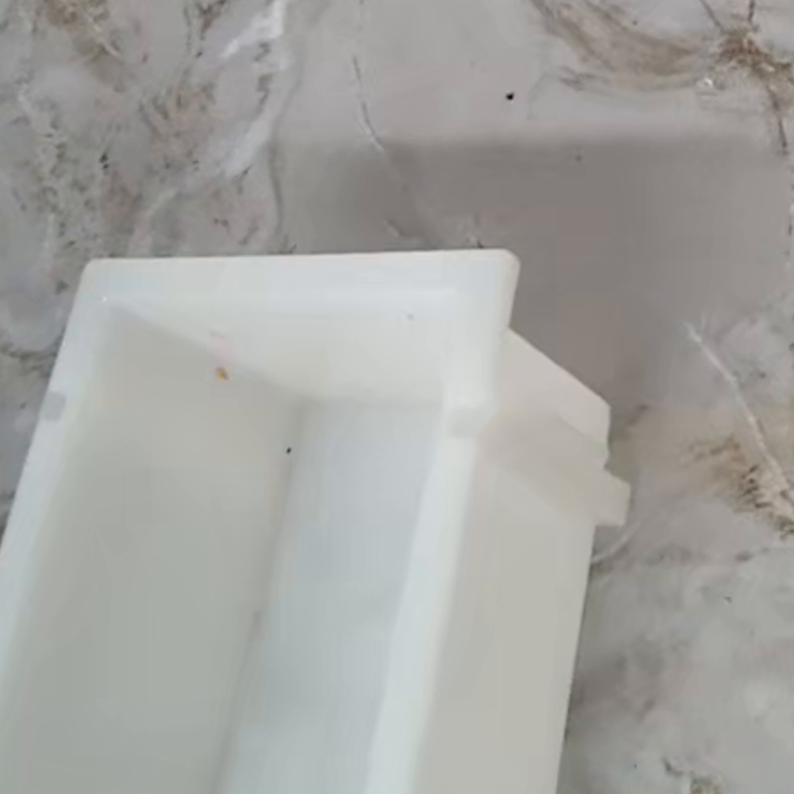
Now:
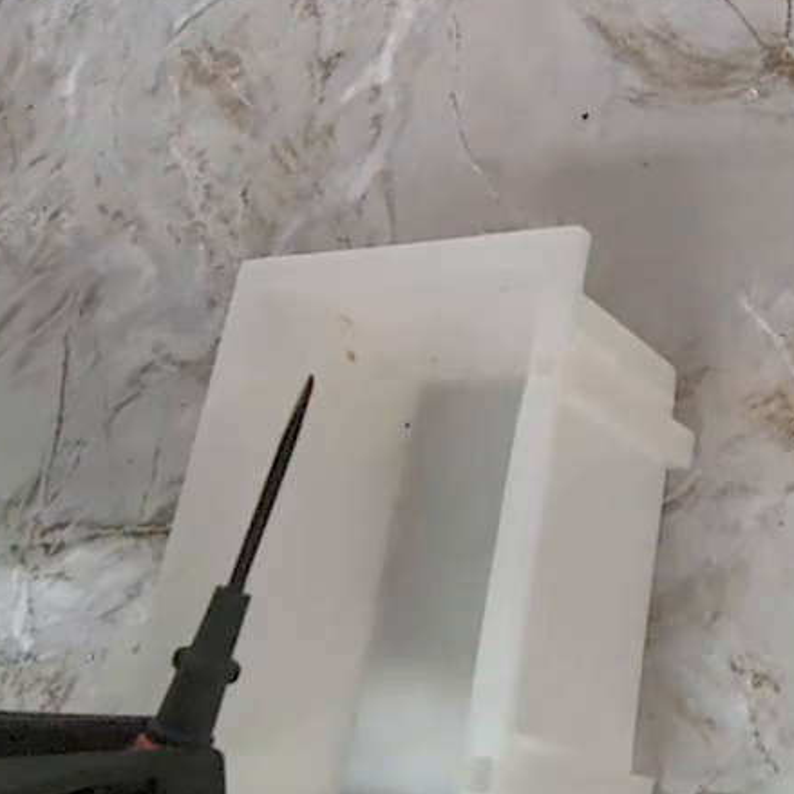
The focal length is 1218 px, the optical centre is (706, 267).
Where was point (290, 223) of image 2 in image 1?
[157, 196]
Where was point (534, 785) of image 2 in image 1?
out of view
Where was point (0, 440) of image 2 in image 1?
out of view
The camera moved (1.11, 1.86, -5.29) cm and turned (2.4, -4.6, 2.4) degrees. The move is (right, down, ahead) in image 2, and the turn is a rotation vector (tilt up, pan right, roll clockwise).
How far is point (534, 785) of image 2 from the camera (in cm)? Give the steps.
In image 1: out of view, so can't triangulate
Depth by eye ~ 27.2 cm
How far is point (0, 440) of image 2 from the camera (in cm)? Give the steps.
In image 1: out of view, so can't triangulate
Depth by eye ~ 50.8 cm
